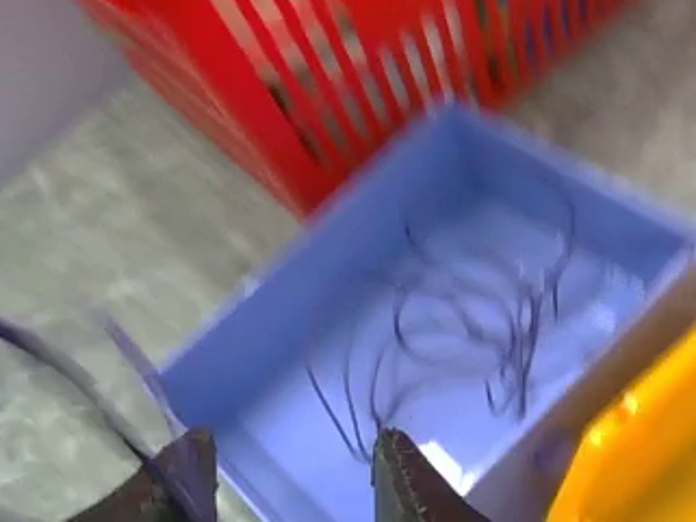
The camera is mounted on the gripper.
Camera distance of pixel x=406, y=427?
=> 17.4 inches
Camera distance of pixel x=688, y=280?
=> 14.7 inches
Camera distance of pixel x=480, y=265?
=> 19.1 inches
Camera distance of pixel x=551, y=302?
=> 18.0 inches
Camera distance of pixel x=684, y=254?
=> 14.5 inches
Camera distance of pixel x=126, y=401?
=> 20.4 inches
